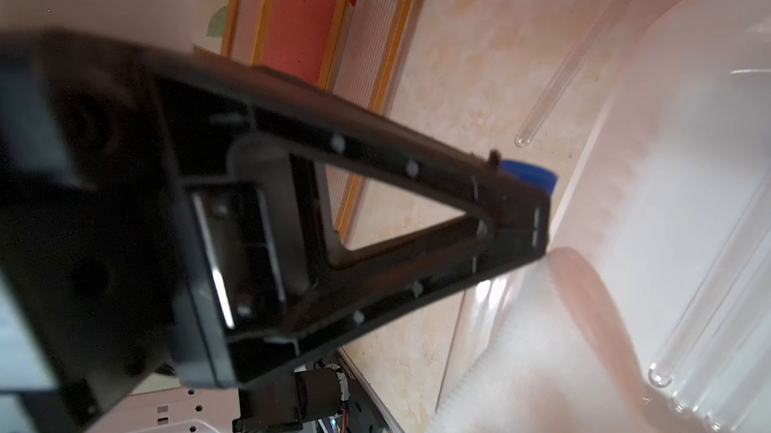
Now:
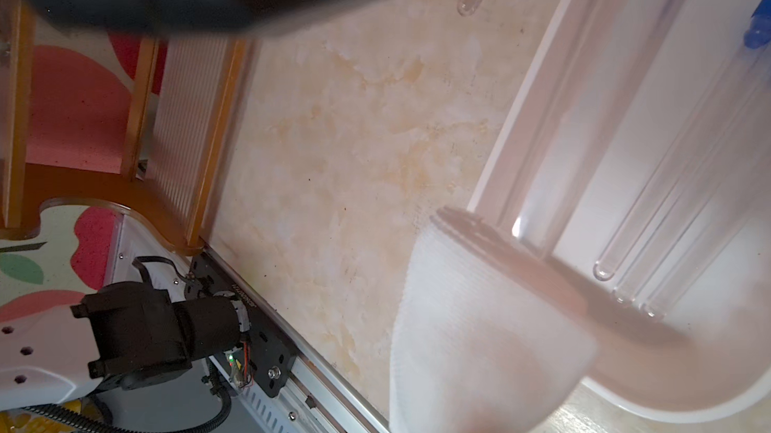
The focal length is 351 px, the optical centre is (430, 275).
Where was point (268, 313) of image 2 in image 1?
[364, 386]
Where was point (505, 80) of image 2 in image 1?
[557, 196]
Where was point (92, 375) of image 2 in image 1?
[234, 430]
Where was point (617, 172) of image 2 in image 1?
[666, 279]
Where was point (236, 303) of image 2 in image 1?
[341, 375]
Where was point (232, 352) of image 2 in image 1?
[334, 417]
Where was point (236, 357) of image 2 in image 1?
[337, 423]
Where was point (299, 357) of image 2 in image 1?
[385, 429]
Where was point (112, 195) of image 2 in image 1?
hidden
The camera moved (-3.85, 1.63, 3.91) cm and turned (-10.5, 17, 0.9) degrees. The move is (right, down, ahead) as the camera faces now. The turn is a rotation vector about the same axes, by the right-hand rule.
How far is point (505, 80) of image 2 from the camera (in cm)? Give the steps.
In image 1: (557, 196)
Lens distortion: small, but non-square pixels can throw off triangulation
Depth by eye ≈ 25.7 cm
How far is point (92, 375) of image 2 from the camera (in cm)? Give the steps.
In image 1: (234, 430)
Lens distortion: small, but non-square pixels can throw off triangulation
Depth by eye ≈ 27.0 cm
